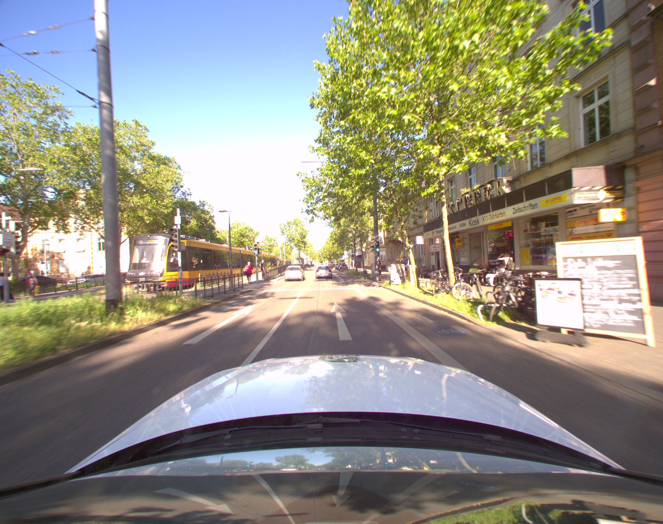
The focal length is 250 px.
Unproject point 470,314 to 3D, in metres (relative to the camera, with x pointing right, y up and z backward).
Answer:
(3.51, -1.39, -6.46)

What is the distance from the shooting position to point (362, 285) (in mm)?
16705

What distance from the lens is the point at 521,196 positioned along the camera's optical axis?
10.1m

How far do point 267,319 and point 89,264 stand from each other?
63.0m

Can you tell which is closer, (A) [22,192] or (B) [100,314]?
(B) [100,314]

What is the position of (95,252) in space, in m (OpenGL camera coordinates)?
(-47.71, 1.52, -49.14)

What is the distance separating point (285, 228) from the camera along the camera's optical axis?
47.1 meters

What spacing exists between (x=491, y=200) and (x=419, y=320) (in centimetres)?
875

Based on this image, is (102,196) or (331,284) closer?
(102,196)

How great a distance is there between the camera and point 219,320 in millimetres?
6779

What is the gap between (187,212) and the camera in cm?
4658

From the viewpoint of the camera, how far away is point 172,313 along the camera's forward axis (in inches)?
284

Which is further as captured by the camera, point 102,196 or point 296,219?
point 296,219

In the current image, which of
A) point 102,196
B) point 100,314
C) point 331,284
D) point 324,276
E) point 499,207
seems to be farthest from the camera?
point 324,276

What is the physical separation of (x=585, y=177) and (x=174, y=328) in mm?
12955

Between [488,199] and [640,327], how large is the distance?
29.1 ft

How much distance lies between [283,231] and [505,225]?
127 ft

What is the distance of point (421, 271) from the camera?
2223 cm

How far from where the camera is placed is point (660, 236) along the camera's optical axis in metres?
7.27

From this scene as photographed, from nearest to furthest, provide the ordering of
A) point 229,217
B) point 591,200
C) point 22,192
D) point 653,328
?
point 653,328, point 591,200, point 229,217, point 22,192

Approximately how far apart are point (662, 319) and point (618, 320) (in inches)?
85.8

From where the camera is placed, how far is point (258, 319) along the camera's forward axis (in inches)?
269

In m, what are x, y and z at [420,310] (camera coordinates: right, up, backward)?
(2.59, -1.52, -7.62)
